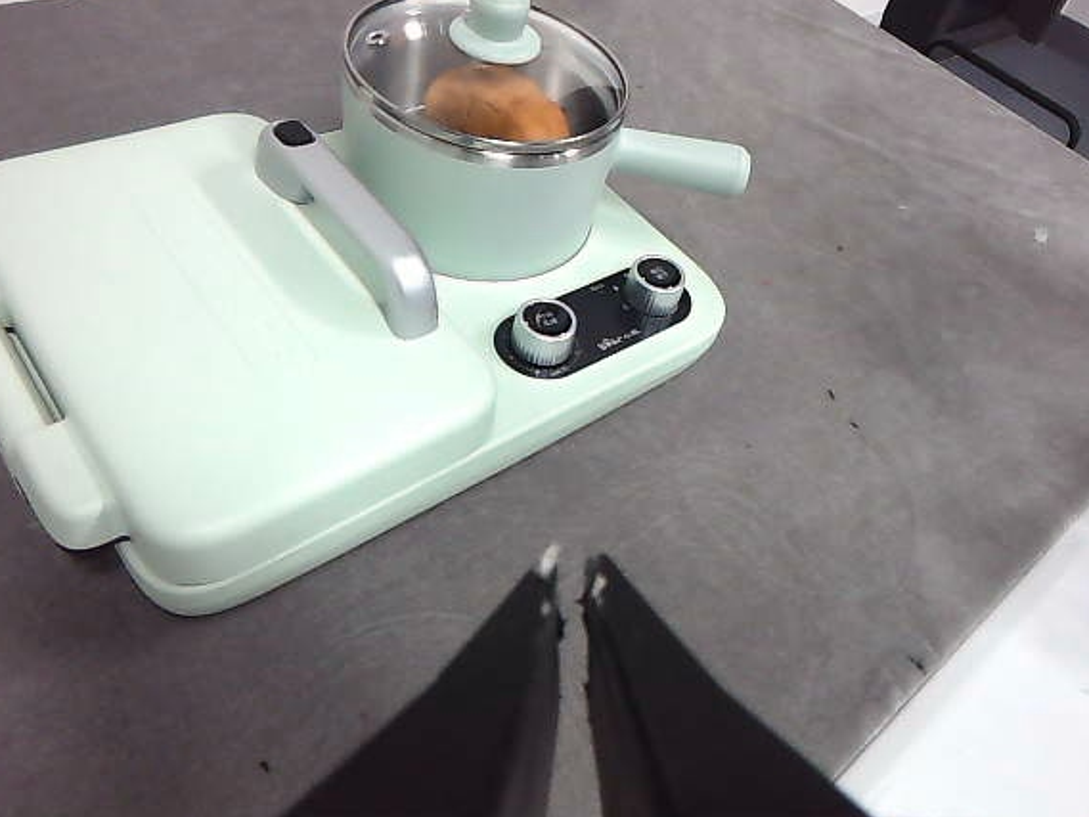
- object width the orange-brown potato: 0.038 m
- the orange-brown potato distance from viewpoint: 0.455 m
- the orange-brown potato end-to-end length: 0.072 m
